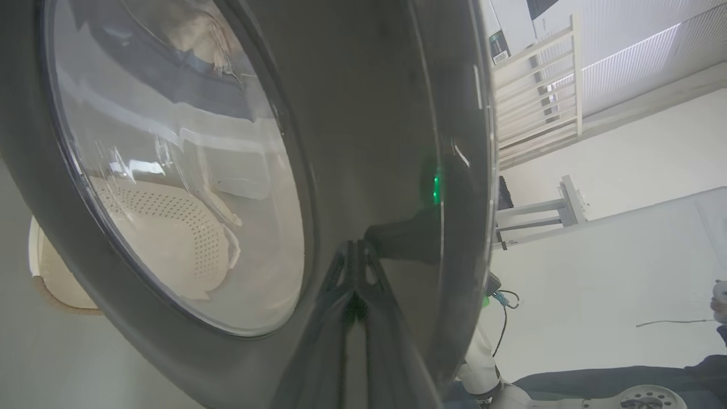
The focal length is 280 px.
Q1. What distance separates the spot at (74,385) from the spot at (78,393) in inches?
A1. 0.6 in.

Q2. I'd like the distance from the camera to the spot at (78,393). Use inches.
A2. 15.7 in.

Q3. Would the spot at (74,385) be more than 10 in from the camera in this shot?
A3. Yes.

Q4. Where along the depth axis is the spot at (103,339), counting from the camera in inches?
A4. 17.7 in.

